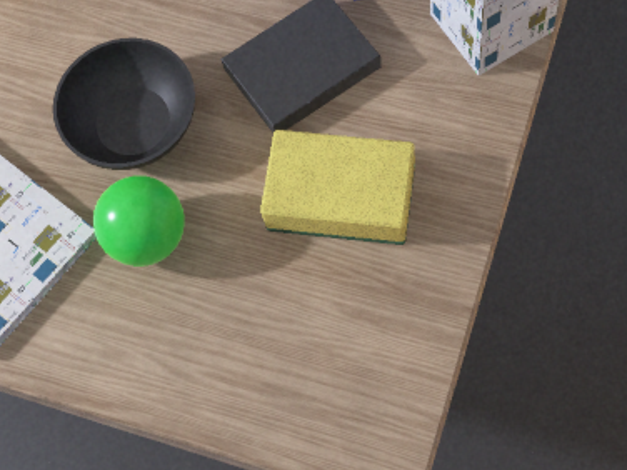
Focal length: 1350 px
The distance from the camera to the sponge at (339, 187) is 38.5 in.
Seen from the camera, the surface at (84, 270) lies at a depth of 39.9 in.
Going straight from the sponge at (339, 187) to the surface at (249, 125) covers 4.2 in.
Comparing the surface at (522, 380) with the surface at (305, 115), the object at greater depth is the surface at (522, 380).
The surface at (149, 230) lies at a distance from the surface at (522, 380) of about 34.1 in.
In this image, the depth of the surface at (149, 230) is roughly 37.7 in.
